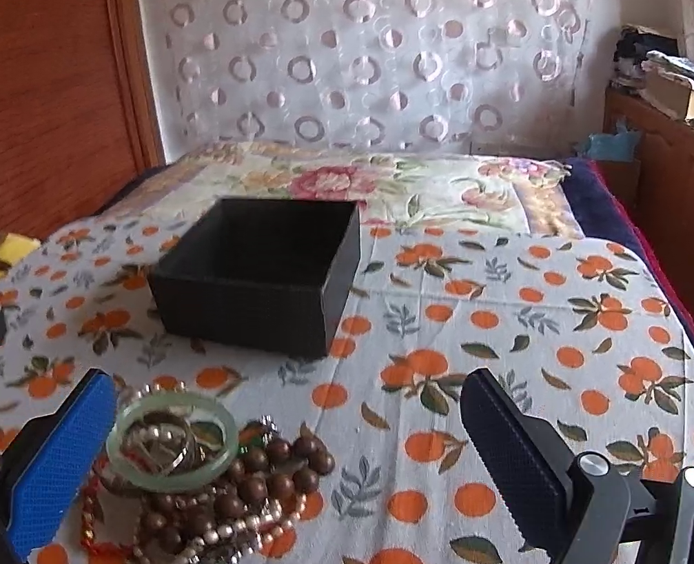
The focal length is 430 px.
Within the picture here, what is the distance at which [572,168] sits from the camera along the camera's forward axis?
1256 mm

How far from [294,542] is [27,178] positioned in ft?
3.623

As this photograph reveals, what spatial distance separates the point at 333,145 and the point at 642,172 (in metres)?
1.566

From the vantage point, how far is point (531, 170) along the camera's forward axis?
50.81 inches

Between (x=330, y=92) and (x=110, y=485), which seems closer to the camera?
(x=110, y=485)

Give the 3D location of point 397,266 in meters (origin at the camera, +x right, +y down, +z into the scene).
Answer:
(0.044, -0.013, 0.367)

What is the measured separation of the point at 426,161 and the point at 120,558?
53.37 inches

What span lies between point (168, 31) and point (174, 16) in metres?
0.097

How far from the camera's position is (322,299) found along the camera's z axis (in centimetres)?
24.8

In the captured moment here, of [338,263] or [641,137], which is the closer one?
[338,263]

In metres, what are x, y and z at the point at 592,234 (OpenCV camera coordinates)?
(0.636, -0.109, 0.957)

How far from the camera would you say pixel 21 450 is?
0.063 meters

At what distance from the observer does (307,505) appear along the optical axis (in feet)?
0.630

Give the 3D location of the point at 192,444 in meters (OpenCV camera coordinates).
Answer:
(-0.082, 0.091, 0.211)

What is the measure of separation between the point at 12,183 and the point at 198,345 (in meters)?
0.914

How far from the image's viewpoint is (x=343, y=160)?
4.587 feet

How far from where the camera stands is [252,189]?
1243mm

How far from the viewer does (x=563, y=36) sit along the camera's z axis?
164.0 cm

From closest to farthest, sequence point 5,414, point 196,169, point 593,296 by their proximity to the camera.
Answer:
point 5,414, point 593,296, point 196,169

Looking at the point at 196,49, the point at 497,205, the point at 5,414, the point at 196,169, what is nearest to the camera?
the point at 5,414

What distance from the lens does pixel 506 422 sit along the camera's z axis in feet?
0.286

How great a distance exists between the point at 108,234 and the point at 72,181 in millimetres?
798

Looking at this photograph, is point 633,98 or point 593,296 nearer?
point 593,296
